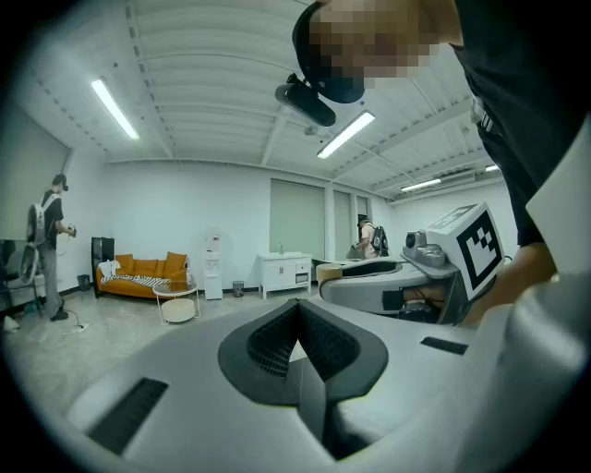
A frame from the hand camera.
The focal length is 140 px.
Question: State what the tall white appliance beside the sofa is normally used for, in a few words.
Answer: Dispensing drinking water

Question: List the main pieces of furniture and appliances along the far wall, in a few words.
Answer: Orange sofa, water dispenser, white cabinet

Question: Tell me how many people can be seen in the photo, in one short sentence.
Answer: There are three people in view.

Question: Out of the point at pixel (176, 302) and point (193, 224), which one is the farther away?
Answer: Point (193, 224).

